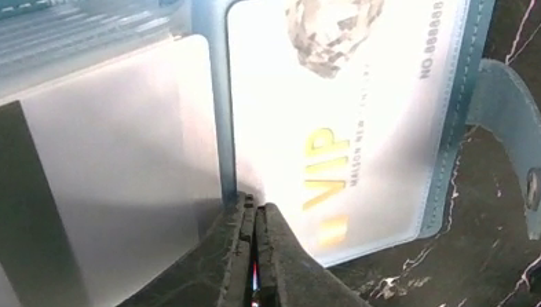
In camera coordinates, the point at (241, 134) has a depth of 132 mm.
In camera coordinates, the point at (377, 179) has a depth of 161 mm.
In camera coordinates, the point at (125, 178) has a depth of 117 mm.
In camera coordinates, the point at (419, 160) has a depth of 164 mm.
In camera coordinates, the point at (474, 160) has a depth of 193 mm.
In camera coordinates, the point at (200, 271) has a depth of 97 mm.
